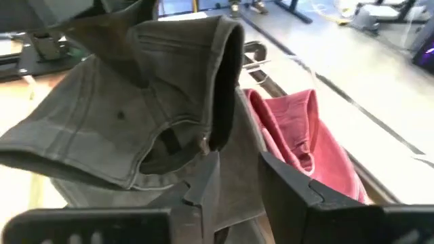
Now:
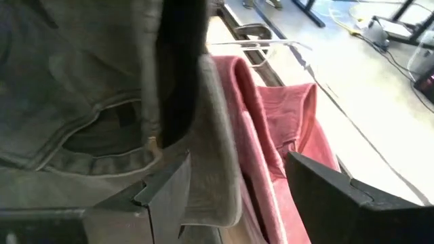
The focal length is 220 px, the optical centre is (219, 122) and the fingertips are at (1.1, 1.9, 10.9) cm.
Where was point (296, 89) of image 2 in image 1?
[298, 96]
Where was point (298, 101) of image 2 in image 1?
[302, 107]
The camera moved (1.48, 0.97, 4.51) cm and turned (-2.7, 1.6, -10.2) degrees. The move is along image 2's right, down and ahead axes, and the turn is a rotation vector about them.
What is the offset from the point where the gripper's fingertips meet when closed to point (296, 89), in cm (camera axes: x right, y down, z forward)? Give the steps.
Same point in image 1: (298, 96)
Lens distortion: small
Without the rotation = (298, 96) rotated by (2.7, -1.6, 10.2) degrees = (296, 100)
Shift in y = 100 - 89 = 11 px
Pixels from centre = 100 - 122 = -22 px
Depth = (focal length × move down - pixels from centre × move ahead) / shift = (220 × 0.97 - (-22) × 4.51) / 11 = (213.4 - (-99.22)) / 11 = 312.62 / 11 = 28.4 cm
Right of the camera = (x - centre x) × depth / focal length = (296 - 219) × 28.4 / 220 = 9.9 cm
Down from the camera = (y - centre y) × depth / focal length = (89 - 122) × 28.4 / 220 = -4.3 cm
From the fingertips = (right, down, depth) - fingertips = (9.9, -4.3, 28.4) - (1.1, 1.9, 10.9) = (8.8, -6.2, 17.5) cm
If I closed now, would that point be between the fingertips? no
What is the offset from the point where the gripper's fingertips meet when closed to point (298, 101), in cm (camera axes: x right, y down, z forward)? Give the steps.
Same point in image 1: (302, 107)
Lens distortion: small
Without the rotation = (302, 107) rotated by (2.7, -1.6, 10.2) degrees = (298, 111)
Shift in y = 111 - 101 = 10 px
Pixels from centre = 111 - 122 = -11 px
Depth = (focal length × move down - pixels from centre × move ahead) / shift = (220 × 0.97 - (-11) × 4.51) / 10 = (213.4 - (-49.61)) / 10 = 263.01 / 10 = 26.3 cm
Right of the camera = (x - centre x) × depth / focal length = (298 - 219) × 26.3 / 220 = 9.4 cm
Down from the camera = (y - centre y) × depth / focal length = (101 - 122) × 26.3 / 220 = -2.5 cm
From the fingertips = (right, down, depth) - fingertips = (9.4, -2.5, 26.3) - (1.1, 1.9, 10.9) = (8.3, -4.4, 15.4) cm
If I closed now, would that point be between the fingertips? no
